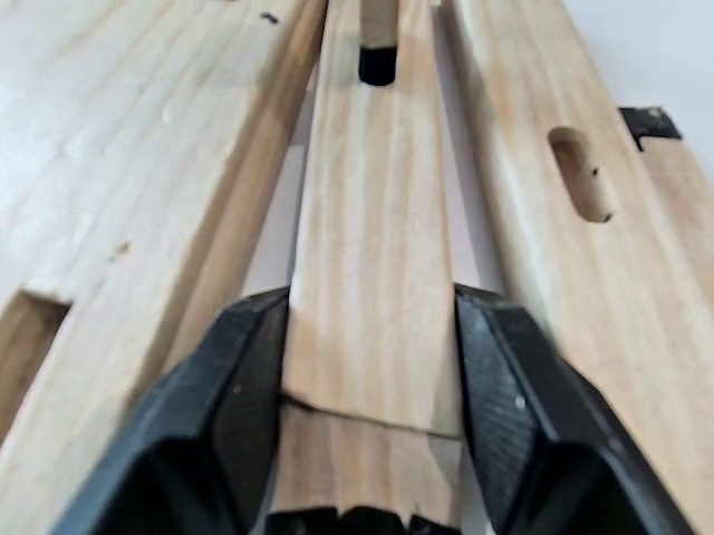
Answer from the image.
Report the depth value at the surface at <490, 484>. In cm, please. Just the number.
6.5

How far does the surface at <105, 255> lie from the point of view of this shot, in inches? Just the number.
3.2

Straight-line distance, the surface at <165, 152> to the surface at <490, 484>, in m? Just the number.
0.115

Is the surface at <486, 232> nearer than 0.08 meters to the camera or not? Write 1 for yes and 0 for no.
0

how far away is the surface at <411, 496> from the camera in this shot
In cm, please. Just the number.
7.0

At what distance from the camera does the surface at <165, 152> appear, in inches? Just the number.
3.8

